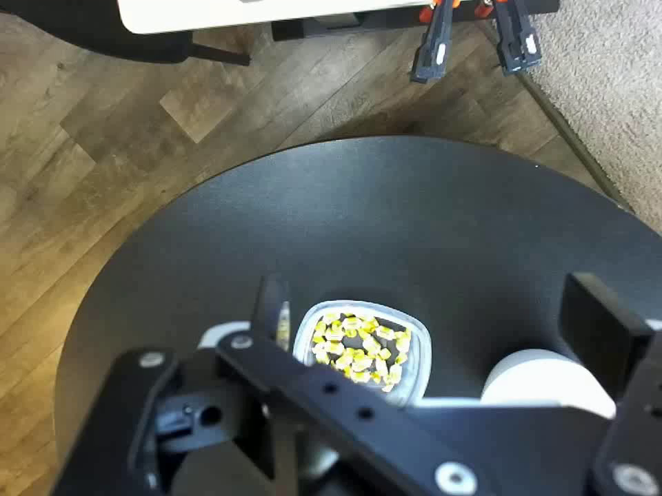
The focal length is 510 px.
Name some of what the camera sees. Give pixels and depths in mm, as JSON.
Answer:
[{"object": "lunch box", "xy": [420, 355], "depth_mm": 690}, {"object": "bowl", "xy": [540, 382], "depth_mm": 649}]

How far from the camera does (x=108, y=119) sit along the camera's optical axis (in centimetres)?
155.8

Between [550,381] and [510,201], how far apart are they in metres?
0.24

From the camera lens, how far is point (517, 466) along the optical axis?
0.269ft

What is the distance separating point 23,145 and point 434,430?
1.88 meters

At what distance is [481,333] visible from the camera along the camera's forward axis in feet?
2.23

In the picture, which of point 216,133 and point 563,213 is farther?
point 216,133

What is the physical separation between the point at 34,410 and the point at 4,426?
16.9cm

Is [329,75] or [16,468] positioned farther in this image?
[16,468]

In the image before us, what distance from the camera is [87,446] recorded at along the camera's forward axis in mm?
84

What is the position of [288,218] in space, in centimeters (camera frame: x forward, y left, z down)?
(67.5, 5.7, -4.0)

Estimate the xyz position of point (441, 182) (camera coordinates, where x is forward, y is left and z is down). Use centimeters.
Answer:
(63.4, -13.9, -8.2)

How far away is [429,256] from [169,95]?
1.13 m

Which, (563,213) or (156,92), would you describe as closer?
(563,213)

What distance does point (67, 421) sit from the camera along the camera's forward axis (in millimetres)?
828

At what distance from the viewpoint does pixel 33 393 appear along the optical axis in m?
1.95

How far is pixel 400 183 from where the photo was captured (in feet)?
2.10

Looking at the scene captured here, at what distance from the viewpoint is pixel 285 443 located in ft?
0.32
